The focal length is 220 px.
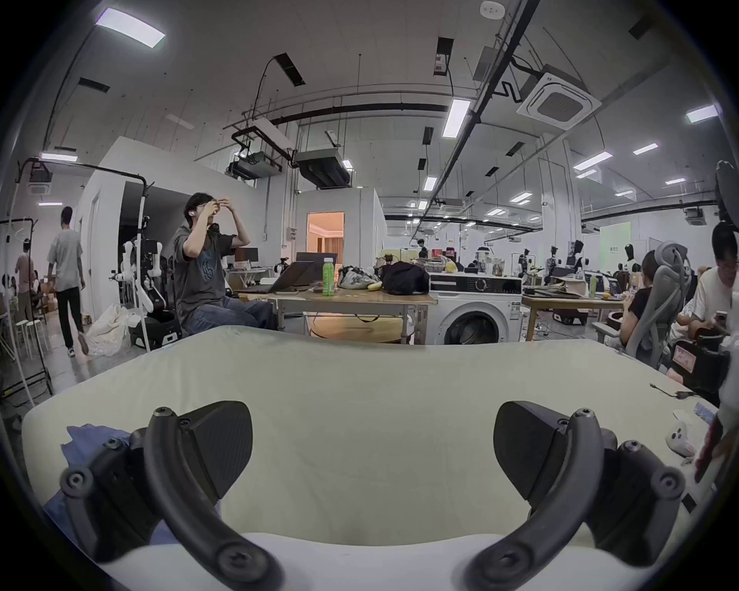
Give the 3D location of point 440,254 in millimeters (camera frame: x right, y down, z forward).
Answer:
(511, -304, 1507)

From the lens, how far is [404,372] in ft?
2.061

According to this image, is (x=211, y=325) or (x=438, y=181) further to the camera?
(x=438, y=181)

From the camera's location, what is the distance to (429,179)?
593.0 cm

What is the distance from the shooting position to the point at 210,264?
1.158m

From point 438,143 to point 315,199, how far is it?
4443 millimetres

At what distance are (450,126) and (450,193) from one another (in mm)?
4889

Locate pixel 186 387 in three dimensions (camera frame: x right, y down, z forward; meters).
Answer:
(-0.467, 0.233, 0.399)

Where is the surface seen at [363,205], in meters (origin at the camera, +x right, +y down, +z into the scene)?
(-0.177, -2.553, 5.803)

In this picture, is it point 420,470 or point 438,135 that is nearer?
point 420,470

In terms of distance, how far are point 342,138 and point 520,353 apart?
23.771 feet

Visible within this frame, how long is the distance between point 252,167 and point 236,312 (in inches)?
197.97

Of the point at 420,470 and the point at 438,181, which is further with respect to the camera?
the point at 438,181

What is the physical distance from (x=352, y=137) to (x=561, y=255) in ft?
22.656

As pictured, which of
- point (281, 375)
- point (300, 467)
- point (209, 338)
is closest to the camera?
point (300, 467)

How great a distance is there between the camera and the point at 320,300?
96.7 centimetres

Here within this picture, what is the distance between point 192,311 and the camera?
1029 mm

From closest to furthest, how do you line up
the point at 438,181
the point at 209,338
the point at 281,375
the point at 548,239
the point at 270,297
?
the point at 281,375 → the point at 209,338 → the point at 270,297 → the point at 548,239 → the point at 438,181

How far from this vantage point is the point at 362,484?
24.2 cm

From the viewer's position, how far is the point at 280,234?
5441 mm

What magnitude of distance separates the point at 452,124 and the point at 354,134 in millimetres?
3784

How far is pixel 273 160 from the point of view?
14.848 feet

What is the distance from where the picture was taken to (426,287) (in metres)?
1.140
